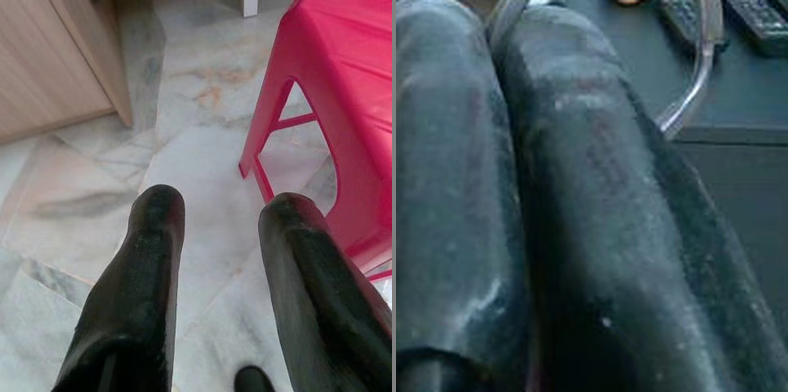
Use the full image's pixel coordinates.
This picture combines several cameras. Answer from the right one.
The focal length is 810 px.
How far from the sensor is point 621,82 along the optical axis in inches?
3.06

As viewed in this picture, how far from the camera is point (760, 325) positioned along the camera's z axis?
2.95 inches

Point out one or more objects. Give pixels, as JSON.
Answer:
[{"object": "metal key ring", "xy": [707, 34]}]

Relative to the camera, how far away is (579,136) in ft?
0.22

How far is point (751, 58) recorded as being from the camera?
807 mm

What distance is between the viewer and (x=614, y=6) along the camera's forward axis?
88.9cm

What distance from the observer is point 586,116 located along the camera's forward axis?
0.07m
